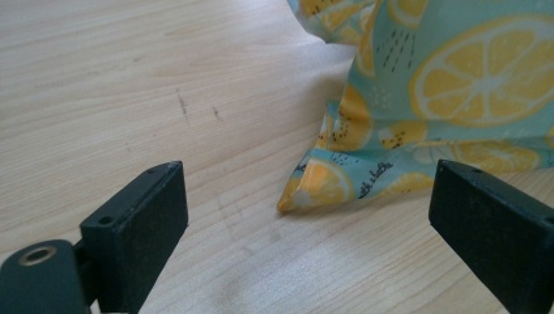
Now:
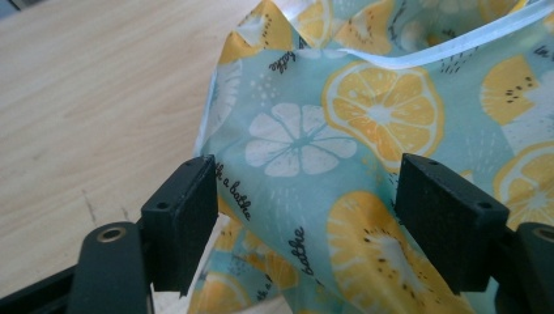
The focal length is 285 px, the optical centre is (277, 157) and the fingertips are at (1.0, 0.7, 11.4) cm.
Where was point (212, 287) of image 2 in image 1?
[315, 168]
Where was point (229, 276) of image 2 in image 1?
[332, 163]
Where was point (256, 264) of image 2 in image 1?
[361, 159]
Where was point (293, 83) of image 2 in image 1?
out of view
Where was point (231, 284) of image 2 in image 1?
[335, 170]
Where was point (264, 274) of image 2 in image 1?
[368, 169]
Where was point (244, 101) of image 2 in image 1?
out of view
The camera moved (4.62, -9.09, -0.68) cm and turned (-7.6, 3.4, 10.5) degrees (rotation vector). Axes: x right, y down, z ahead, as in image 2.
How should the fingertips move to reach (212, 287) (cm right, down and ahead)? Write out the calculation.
In image 1: (315, 168)
Lens distortion: small
With the camera's turn undone = (315, 168) rotated by (7.6, -3.4, -10.5) degrees = (296, 125)
Shift in y = 125 - 287 = -162 px
Pixels from centre = 125 - 157 = -32 px
Depth = (focal length · move down - pixels from centre · move ahead) / shift = (285 · (-9.09) - (-32) · (-0.68)) / (-162) = (-2590.65 - 21.76) / (-162) = -2612.41 / (-162) = 16.1 cm
Right of the camera = (x - centre x) · depth / focal length = (212 - 277) · 16.1 / 285 = -3.7 cm
Down from the camera = (y - centre y) · depth / focal length = (287 - 157) · 16.1 / 285 = 7.3 cm
Offset = (right, down, depth) - fingertips = (-3.7, 7.3, 16.1) - (1.0, 0.7, 11.4) = (-4.7, 6.6, 4.7) cm
Between the fingers? no
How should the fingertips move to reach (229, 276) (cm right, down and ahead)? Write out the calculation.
In image 1: (332, 163)
Lens distortion: small
With the camera's turn undone = (332, 163) rotated by (7.6, -3.4, -10.5) degrees = (312, 117)
Shift in y = 117 - 276 = -159 px
Pixels from centre = 117 - 157 = -40 px
Depth = (focal length · move down - pixels from centre · move ahead) / shift = (285 · (-9.09) - (-40) · (-0.68)) / (-159) = (-2590.65 - 27.2) / (-159) = -2617.85 / (-159) = 16.5 cm
Right of the camera = (x - centre x) · depth / focal length = (229 - 277) · 16.5 / 285 = -2.8 cm
Down from the camera = (y - centre y) · depth / focal length = (276 - 157) · 16.5 / 285 = 6.9 cm
Offset = (right, down, depth) - fingertips = (-2.8, 6.9, 16.5) - (1.0, 0.7, 11.4) = (-3.8, 6.2, 5.1) cm
Between the fingers? no
